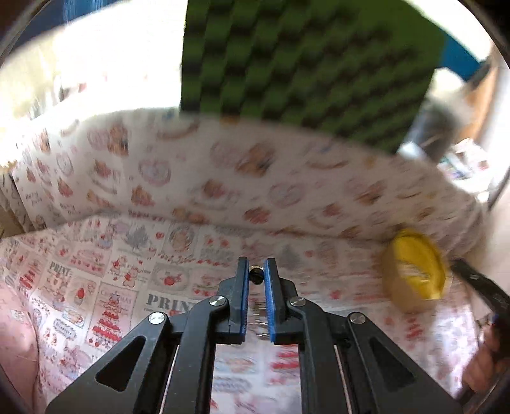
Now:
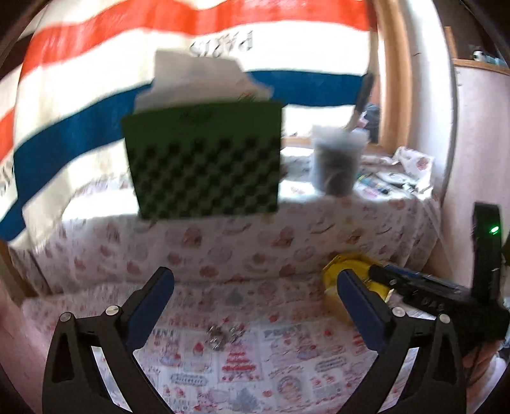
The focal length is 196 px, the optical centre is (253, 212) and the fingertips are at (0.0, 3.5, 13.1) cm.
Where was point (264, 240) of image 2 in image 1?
[350, 189]
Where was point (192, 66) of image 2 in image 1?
out of view
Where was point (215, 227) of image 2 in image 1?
[302, 150]
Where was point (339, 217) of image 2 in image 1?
[426, 188]
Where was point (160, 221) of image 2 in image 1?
[211, 121]
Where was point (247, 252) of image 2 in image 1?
[322, 199]
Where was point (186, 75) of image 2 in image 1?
out of view
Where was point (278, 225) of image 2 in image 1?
[375, 175]
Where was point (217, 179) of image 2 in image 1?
[352, 76]
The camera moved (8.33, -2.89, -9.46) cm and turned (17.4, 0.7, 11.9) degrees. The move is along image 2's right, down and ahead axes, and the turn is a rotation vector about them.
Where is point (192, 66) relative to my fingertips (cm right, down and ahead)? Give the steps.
Same point in image 1: out of view, so can't triangulate
Estimated depth ≈ 18.7 cm
Right of the camera ≈ -7.8 cm
Down from the camera ≈ -18.5 cm
From the fingertips = (right, down, depth) − fingertips = (-7.8, -18.5, 18.7) − (0.0, 3.5, 13.1) = (-7.8, -22.0, 5.6) cm
Between the fingers? no
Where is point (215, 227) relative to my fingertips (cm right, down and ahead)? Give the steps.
Same point in image 1: (302, 150)
Lens distortion: small
Corrected for the turn = (302, 150) rotated by (-17.4, -0.7, -11.9) degrees = (290, 203)
Disparity in x = 290 − 215 = 75 px
Pixels from centre = 290 − 253 = 37 px
Depth = (focal length × move right − pixels from centre × move ahead) / disparity = (196 × 8.33 − 37 × (-9.46)) / 75 = (1632.68 − (-350.02)) / 75 = 1982.7 / 75 = 26.4 cm
Right of the camera = (x − centre x) × depth / focal length = (215 − 253) × 26.4 / 196 = -5.1 cm
Down from the camera = (y − centre y) × depth / focal length = (227 − 212) × 26.4 / 196 = 2.0 cm
From the fingertips = (right, down, depth) − fingertips = (-5.1, 2.0, 26.4) − (0.0, 3.5, 13.1) = (-5.1, -1.5, 13.3) cm
Between the fingers? no
